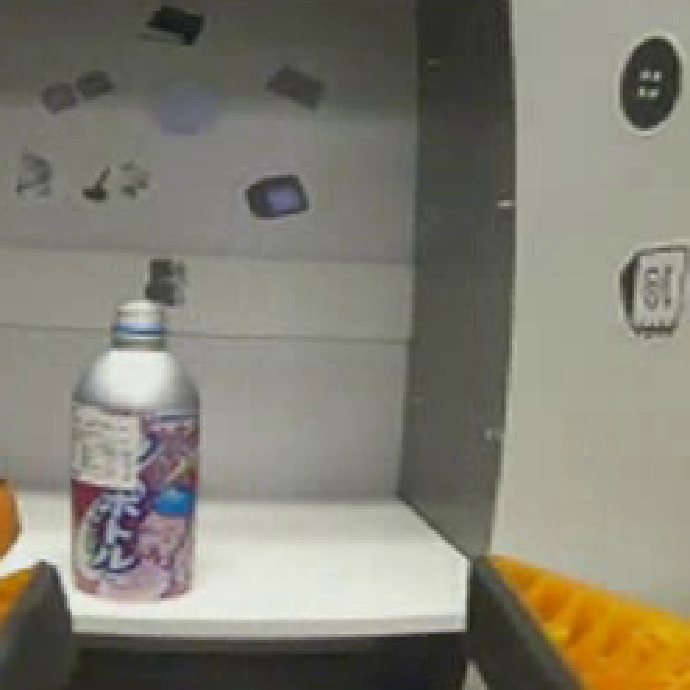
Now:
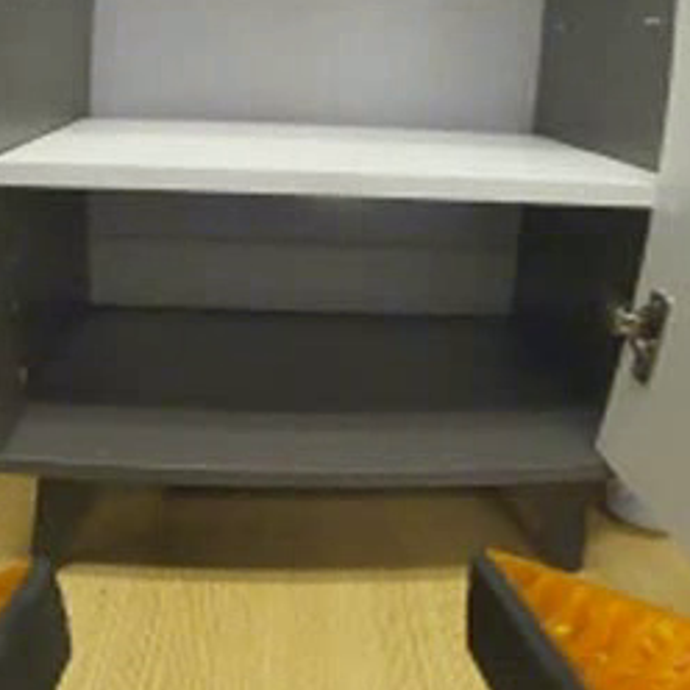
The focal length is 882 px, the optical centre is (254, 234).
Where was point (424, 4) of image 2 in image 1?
[279, 375]
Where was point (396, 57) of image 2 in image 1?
[250, 433]
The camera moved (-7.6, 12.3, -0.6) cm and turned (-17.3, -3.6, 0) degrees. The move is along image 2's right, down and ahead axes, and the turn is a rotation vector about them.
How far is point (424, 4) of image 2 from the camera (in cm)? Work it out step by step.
Same point in image 1: (279, 375)
Lens distortion: too large to triangulate
Depth ~ 69.3 cm
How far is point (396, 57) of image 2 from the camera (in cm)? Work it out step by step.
Same point in image 1: (250, 433)
Lens distortion: too large to triangulate
Depth ~ 70.2 cm
